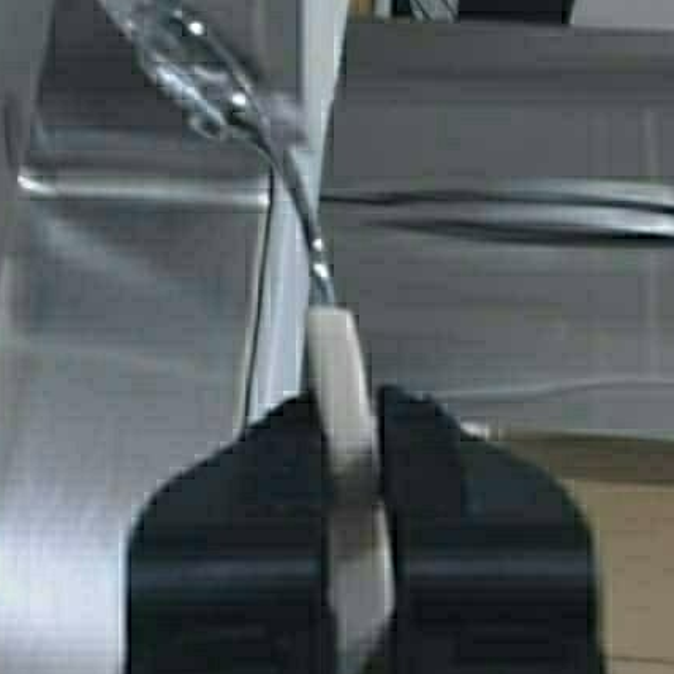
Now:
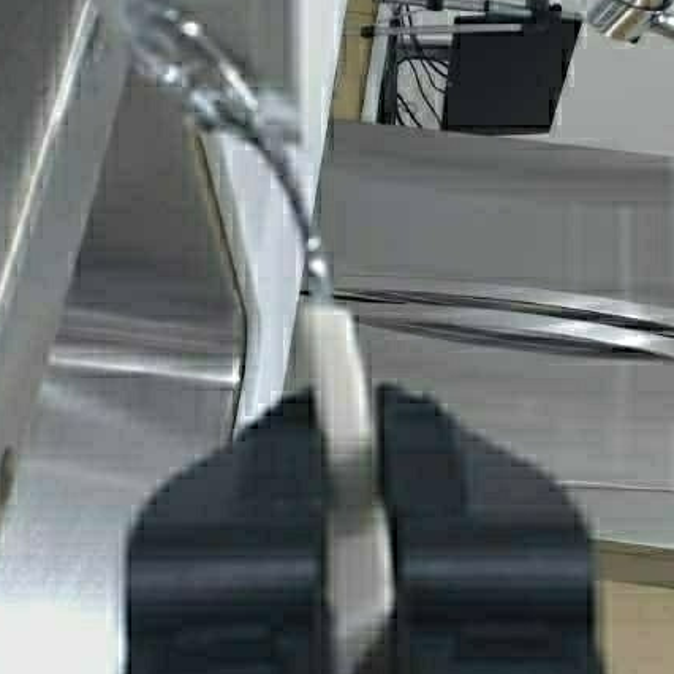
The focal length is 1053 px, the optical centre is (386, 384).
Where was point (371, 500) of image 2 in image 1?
moved
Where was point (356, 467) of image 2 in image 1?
moved
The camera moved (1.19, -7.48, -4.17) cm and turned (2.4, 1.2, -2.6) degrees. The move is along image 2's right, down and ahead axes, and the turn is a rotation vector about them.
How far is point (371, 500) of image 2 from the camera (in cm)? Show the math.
Match in image 1: it moved, so can't triangulate
Depth ≈ 11.6 cm
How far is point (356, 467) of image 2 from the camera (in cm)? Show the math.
Match in image 1: it moved, so can't triangulate
Depth ≈ 11.7 cm
